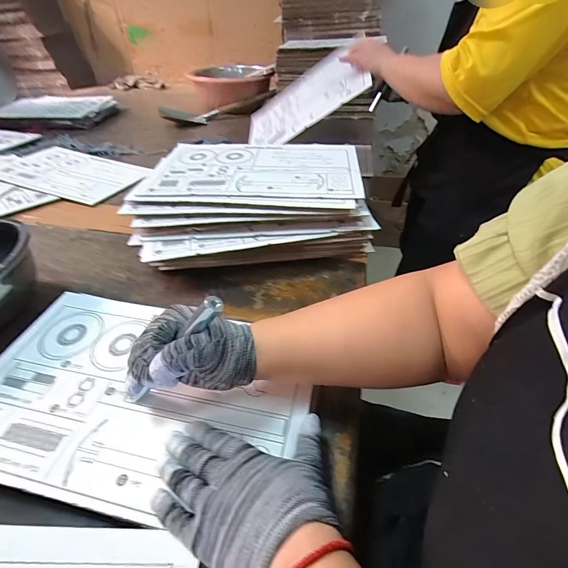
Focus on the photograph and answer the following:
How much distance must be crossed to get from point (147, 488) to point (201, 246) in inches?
12.55

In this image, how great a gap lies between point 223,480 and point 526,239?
0.931 ft

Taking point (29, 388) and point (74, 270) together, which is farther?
point (74, 270)

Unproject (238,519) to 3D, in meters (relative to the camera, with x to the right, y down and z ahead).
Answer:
(-0.033, 0.169, 0.234)

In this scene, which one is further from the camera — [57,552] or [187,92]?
[187,92]

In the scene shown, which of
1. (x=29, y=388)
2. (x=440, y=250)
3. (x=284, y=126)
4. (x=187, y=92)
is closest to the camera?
(x=29, y=388)

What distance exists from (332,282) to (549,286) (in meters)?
0.343

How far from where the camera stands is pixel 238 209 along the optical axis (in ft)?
1.673

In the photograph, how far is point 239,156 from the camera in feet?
2.102

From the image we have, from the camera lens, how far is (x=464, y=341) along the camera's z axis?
0.901 feet

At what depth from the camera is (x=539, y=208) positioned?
0.222 m

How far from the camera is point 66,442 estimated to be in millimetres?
316

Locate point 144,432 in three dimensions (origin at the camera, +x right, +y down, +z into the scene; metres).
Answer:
(-0.138, 0.147, 0.322)

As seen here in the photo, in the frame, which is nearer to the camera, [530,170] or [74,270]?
[74,270]

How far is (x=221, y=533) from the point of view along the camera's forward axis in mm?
234

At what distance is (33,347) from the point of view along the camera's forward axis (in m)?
0.398

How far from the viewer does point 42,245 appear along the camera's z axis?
0.621 m

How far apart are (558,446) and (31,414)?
0.434 m

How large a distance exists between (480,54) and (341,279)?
16.26 inches

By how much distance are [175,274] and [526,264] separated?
47.8 cm

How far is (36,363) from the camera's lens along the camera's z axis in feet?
1.262

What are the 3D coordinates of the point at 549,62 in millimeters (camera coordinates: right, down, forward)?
(436, -365, 535)

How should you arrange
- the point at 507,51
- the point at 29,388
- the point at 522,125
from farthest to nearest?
1. the point at 522,125
2. the point at 507,51
3. the point at 29,388
